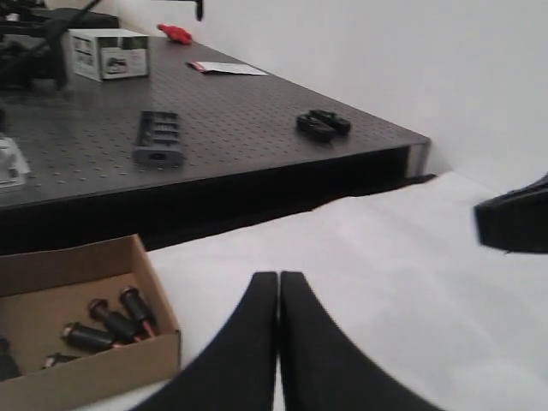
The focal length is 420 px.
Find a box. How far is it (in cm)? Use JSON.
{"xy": [48, 287], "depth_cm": 43.1}
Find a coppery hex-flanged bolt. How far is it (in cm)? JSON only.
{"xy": [118, 324], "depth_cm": 39.0}
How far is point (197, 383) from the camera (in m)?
0.066
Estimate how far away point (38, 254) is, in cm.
41.1
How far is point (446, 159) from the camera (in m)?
0.890
